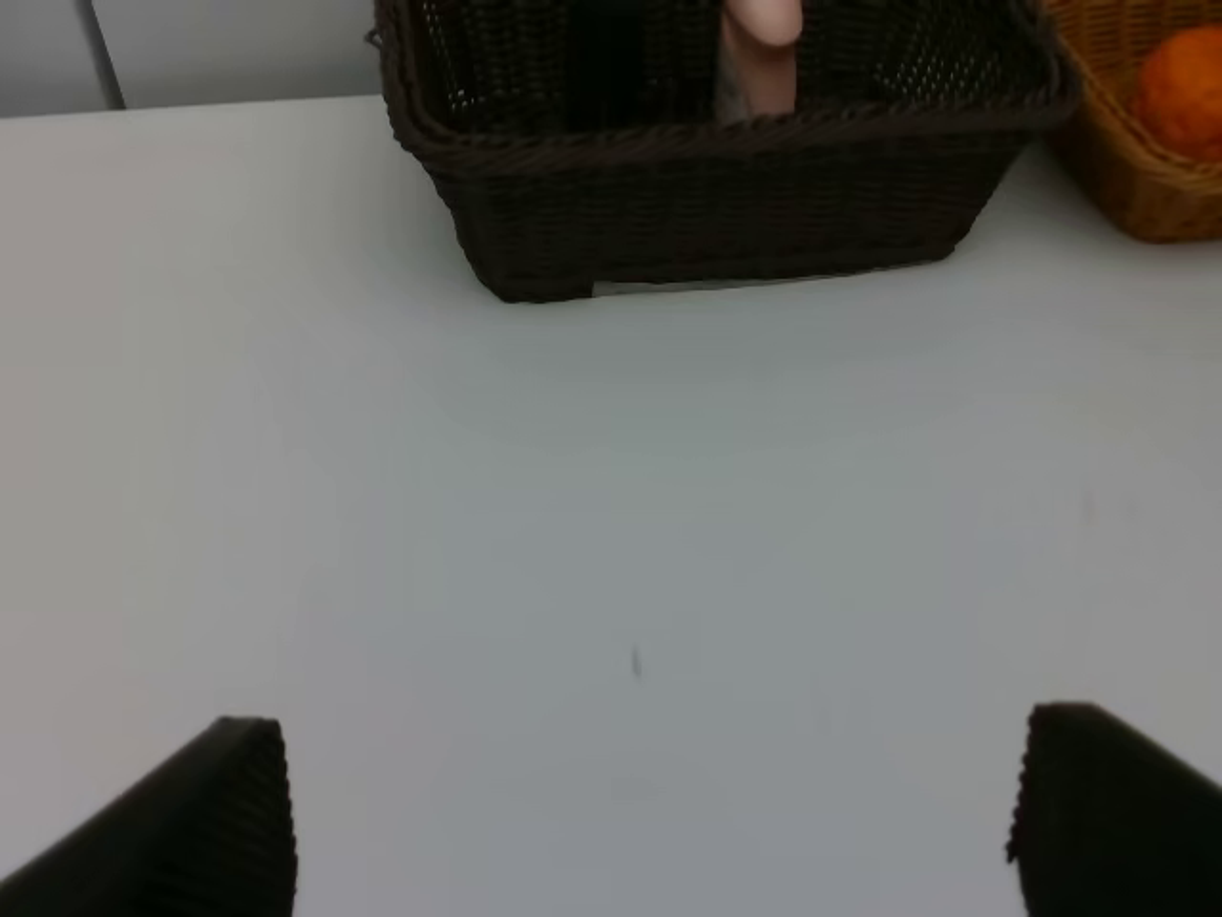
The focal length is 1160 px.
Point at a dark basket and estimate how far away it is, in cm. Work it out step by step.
Position in the image: (726, 191)
Endpoints: (407, 151), (1020, 151)
Size in pixels = 1020 − 407 = 613 px
True size ≈ 26.2 cm
Depth = focal length × true size / size in pixels = 1160 × 26.2 / 613 = 49.6 cm
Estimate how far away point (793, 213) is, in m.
0.52
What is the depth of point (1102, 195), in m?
0.59
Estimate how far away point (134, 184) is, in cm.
59.5
